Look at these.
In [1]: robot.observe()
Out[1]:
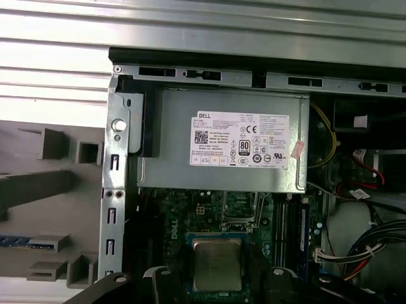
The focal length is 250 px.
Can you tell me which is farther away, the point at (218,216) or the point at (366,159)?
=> It's the point at (218,216).
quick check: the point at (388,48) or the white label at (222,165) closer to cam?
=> The white label at (222,165).
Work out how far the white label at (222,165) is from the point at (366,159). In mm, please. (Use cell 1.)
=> Approximately 197 millimeters.
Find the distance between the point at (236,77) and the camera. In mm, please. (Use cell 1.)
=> Maybe 187 millimeters.
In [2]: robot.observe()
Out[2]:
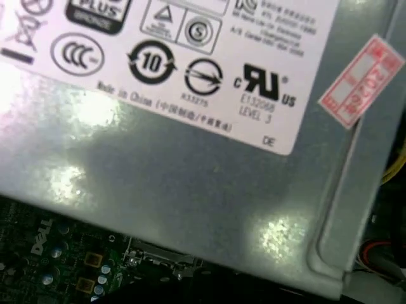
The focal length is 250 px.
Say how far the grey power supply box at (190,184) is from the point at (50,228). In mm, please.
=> It's about 179 millimeters.
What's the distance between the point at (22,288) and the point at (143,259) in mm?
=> It comes to 86 millimeters.
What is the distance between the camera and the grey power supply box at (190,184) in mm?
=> Its depth is about 39 millimeters.
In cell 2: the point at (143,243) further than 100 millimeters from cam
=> Yes.
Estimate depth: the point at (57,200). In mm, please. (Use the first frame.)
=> Roughly 335 millimeters from the viewpoint.
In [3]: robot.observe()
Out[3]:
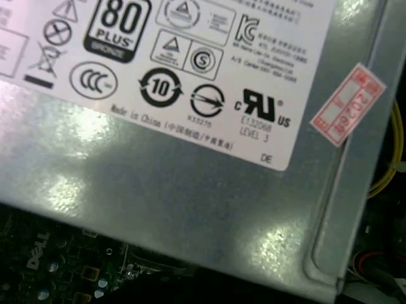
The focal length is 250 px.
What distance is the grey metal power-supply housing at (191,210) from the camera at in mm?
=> Maybe 42 millimeters.
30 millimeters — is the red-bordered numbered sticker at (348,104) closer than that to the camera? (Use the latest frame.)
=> No.
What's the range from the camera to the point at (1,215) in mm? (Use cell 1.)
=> Its depth is about 330 millimeters.
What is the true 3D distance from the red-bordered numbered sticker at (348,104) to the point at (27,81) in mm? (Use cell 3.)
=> Approximately 55 millimeters.
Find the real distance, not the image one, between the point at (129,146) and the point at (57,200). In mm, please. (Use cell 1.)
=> About 222 millimeters apart.
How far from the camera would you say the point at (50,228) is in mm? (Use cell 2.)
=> I'd estimate 175 millimeters.
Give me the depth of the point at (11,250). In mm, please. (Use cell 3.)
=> The depth is 172 millimeters.
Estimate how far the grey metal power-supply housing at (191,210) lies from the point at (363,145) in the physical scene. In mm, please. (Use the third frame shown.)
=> approx 33 millimeters
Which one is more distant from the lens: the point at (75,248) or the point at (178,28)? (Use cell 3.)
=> It would be the point at (75,248).
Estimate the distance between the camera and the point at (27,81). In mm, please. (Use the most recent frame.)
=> Depth: 41 millimeters.
